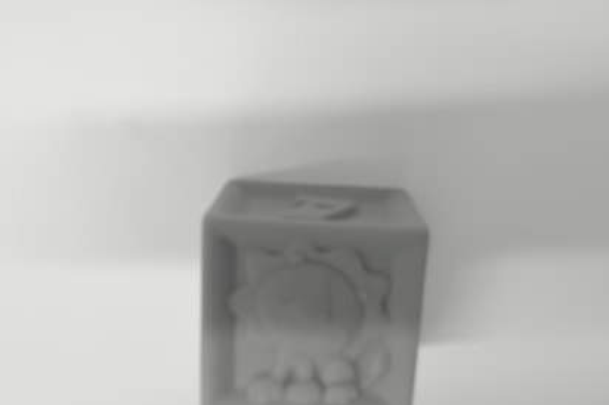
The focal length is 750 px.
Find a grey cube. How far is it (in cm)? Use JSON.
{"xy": [312, 268], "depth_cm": 18.4}
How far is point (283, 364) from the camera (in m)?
0.19
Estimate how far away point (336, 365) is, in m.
0.19
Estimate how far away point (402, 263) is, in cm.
18.3
